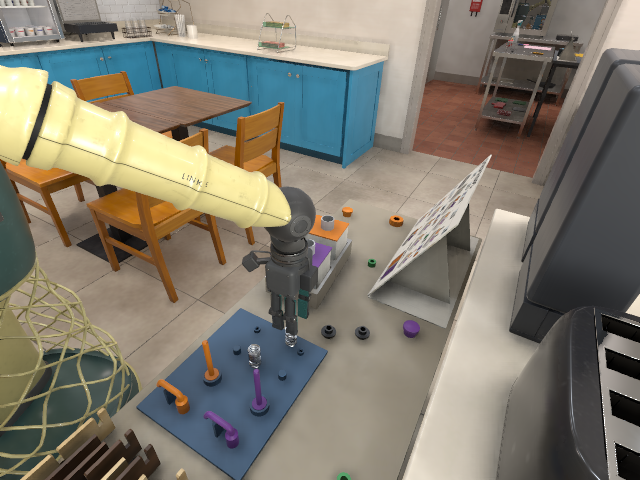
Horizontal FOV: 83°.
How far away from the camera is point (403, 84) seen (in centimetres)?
352.1

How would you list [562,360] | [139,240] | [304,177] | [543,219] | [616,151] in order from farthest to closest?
[304,177] > [139,240] > [543,219] > [616,151] > [562,360]

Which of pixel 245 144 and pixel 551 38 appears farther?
pixel 551 38

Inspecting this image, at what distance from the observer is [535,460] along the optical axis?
37.0 cm

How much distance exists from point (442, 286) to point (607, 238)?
0.378 m

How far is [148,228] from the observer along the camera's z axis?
5.534 feet

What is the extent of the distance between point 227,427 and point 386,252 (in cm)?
64.0

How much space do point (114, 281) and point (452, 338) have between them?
1981 mm

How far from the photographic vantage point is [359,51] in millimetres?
3557

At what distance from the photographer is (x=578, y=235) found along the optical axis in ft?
1.769

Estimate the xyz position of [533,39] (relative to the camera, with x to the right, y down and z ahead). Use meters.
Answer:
(3.267, -3.068, 5.530)

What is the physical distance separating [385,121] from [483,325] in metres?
3.421

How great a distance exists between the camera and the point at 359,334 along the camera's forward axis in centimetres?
77.5

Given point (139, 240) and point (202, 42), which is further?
point (202, 42)

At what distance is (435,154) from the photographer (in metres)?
3.867

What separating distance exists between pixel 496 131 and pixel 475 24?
309.0cm

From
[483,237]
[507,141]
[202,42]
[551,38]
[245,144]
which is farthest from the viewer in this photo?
[551,38]

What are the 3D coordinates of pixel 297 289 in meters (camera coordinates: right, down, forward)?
(-0.039, 0.085, 0.621)

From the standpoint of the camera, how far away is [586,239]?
1.759 ft

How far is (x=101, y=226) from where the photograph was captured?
1941mm

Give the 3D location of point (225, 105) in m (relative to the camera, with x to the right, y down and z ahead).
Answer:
(-0.611, -0.870, 2.337)

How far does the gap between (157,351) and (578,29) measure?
7.482 m

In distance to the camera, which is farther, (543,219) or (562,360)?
(543,219)
